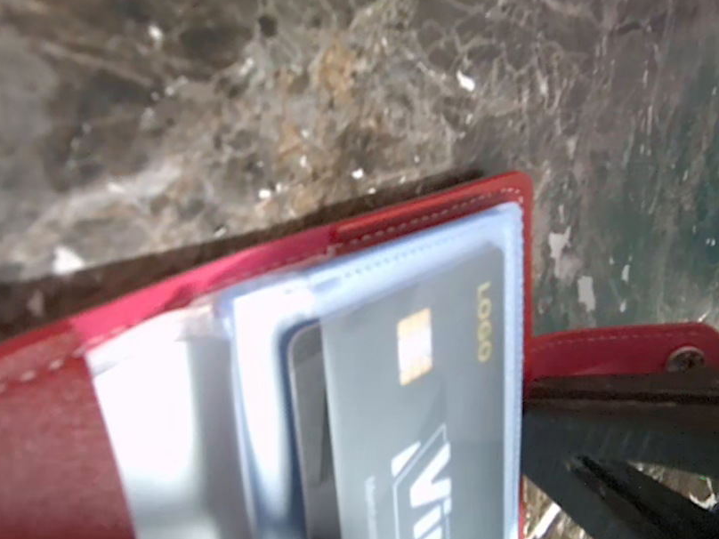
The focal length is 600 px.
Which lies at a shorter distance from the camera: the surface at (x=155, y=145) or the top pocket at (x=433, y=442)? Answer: the surface at (x=155, y=145)
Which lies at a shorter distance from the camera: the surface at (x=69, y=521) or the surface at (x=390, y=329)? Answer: the surface at (x=69, y=521)
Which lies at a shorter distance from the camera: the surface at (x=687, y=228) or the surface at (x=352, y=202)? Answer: the surface at (x=352, y=202)
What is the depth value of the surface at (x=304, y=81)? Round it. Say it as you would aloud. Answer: nine centimetres
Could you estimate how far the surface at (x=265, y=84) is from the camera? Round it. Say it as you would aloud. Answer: nine centimetres
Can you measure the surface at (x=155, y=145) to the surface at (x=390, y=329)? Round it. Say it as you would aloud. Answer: five centimetres
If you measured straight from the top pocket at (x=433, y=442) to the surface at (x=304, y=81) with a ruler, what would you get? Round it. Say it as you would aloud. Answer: six centimetres
